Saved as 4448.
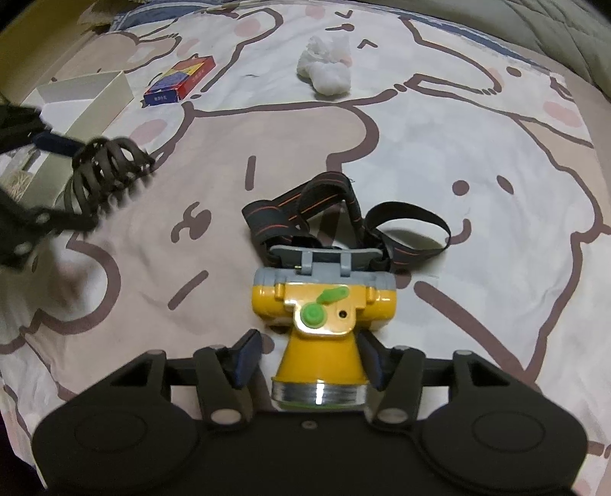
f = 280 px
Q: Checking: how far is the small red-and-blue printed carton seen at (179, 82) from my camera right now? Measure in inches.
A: 10.1in
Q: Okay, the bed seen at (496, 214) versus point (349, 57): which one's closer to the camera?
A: the bed seen at (496, 214)
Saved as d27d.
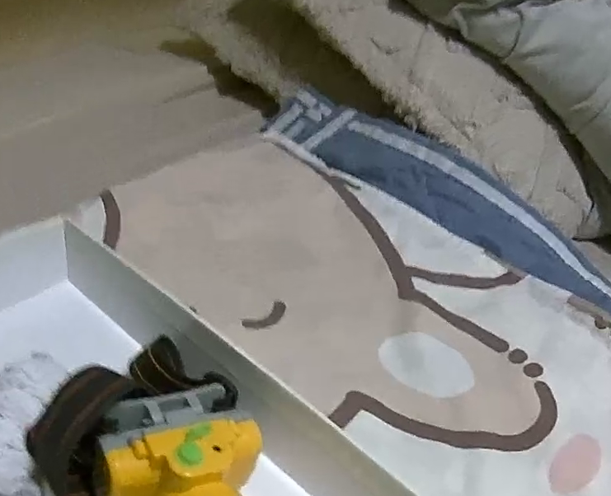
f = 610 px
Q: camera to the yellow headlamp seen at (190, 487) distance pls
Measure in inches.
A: 9.1in
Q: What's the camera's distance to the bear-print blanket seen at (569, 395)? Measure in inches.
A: 14.1in
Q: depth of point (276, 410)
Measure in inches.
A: 11.4in
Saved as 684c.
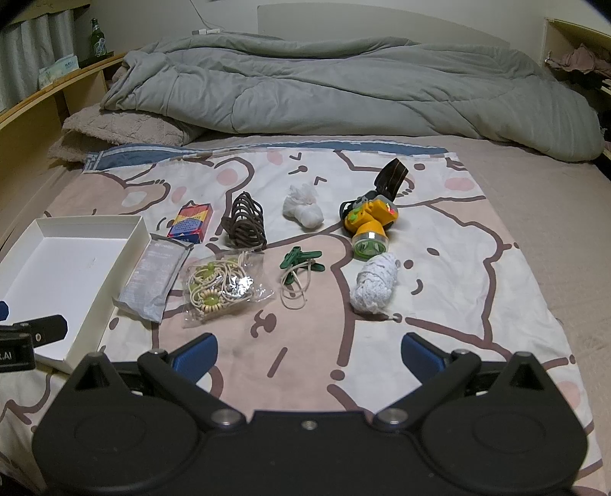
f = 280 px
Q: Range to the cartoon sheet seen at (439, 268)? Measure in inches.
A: 14.3in
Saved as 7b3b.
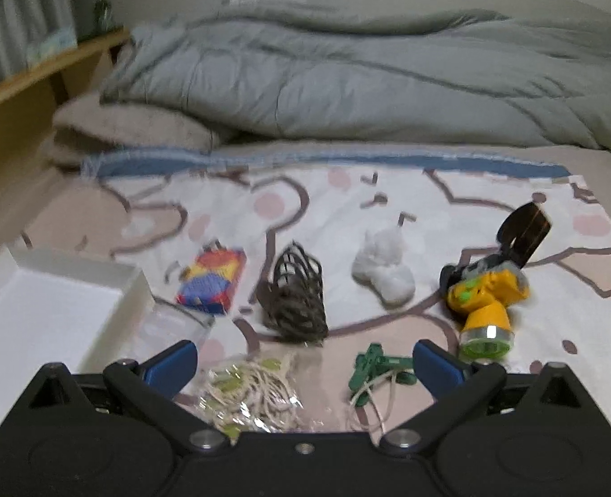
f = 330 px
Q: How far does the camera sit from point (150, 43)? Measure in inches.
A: 21.9in
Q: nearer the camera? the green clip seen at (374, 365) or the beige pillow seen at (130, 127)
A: the green clip
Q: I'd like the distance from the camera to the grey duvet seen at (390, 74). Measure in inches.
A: 23.3in
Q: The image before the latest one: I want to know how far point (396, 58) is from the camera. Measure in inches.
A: 30.9in
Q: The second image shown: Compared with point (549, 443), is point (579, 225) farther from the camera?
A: yep
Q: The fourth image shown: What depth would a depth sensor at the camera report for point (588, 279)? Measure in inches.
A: 11.3in
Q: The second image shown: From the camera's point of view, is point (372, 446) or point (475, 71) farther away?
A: point (475, 71)
